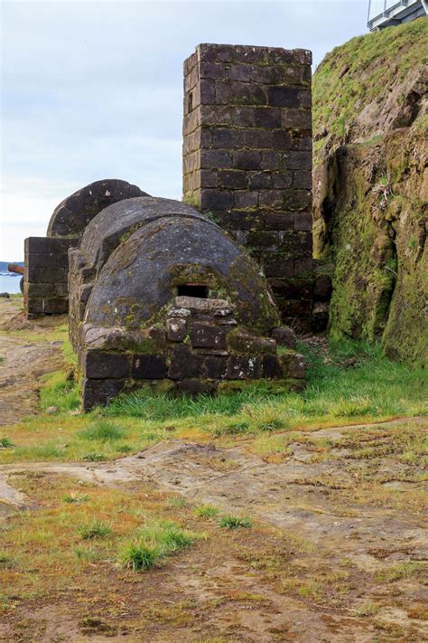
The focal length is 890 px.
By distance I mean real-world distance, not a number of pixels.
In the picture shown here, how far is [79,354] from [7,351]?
3474 millimetres

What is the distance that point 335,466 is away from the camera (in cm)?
621

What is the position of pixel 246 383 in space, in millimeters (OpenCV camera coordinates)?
(337, 636, 9047)

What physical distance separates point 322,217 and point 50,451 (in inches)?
317

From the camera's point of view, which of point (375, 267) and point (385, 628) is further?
point (375, 267)

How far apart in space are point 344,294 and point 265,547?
8337 millimetres

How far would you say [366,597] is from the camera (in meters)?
3.81

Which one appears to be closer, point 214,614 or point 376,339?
point 214,614

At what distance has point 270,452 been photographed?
260 inches

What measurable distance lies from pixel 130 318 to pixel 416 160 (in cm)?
417

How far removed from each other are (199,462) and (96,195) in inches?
430

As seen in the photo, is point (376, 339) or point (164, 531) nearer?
point (164, 531)

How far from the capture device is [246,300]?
934 cm

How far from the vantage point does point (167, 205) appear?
1111cm

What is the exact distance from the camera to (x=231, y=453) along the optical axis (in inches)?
264

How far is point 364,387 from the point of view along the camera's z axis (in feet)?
30.0

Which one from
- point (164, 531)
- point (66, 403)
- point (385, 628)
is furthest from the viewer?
point (66, 403)

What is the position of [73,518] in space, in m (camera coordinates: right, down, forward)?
(-0.79, 1.11, 4.98)

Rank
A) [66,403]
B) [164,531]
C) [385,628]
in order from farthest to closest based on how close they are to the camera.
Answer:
[66,403] → [164,531] → [385,628]

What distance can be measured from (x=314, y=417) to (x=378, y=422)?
578 millimetres

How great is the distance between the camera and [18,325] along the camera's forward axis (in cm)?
1628

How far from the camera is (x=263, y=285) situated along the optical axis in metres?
9.72

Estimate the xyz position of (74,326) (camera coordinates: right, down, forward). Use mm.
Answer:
(-1845, 72, 11711)
